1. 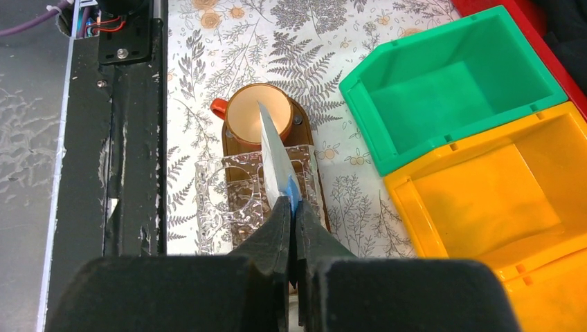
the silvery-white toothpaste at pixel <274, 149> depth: 0.152 meters
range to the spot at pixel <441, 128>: 0.354 meters
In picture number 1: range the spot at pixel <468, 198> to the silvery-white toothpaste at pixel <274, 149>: 0.273 meters
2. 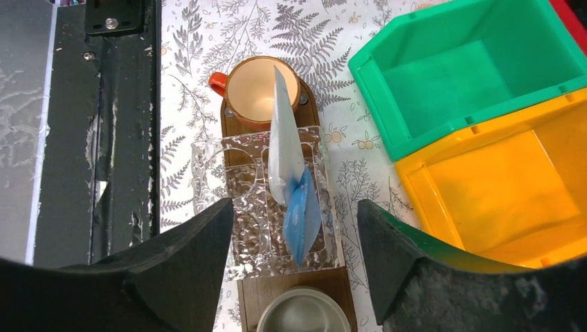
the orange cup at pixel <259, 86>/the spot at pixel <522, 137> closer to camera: the orange cup at pixel <259, 86>
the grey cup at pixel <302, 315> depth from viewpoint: 0.252 meters
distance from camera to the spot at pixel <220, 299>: 0.291 meters
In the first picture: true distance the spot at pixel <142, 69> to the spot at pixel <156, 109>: 0.067 meters
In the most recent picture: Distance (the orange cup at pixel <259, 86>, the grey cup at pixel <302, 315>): 0.199 meters
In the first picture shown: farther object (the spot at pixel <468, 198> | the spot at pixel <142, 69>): the spot at pixel <142, 69>
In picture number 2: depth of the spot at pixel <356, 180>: 0.317 meters
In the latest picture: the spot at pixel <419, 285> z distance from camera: 0.074 meters
